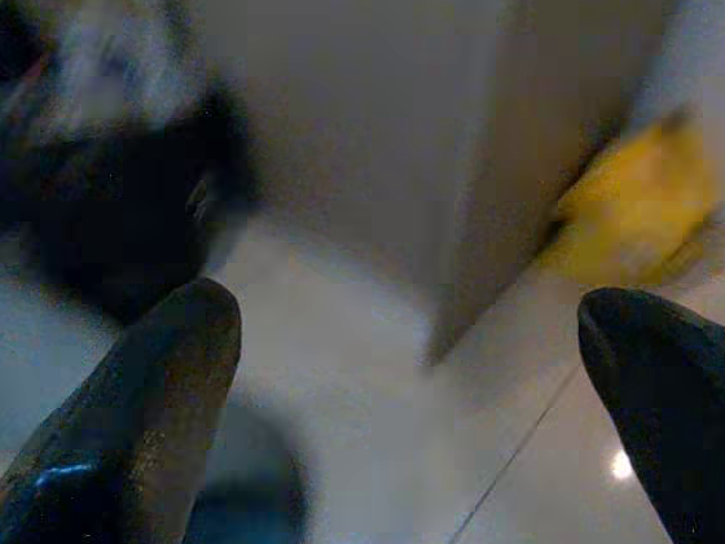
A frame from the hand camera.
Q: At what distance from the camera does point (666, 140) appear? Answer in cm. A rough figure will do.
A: roughly 86 centimetres
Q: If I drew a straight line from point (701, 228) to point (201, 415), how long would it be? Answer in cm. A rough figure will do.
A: roughly 97 centimetres
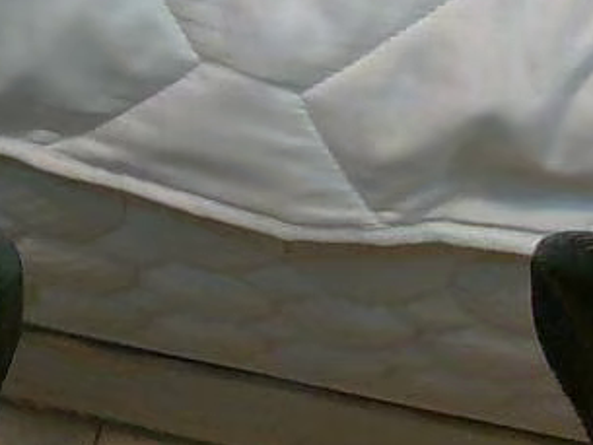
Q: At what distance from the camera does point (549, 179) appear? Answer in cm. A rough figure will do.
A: roughly 28 centimetres
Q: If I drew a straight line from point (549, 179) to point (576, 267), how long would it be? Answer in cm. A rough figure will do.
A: roughly 19 centimetres
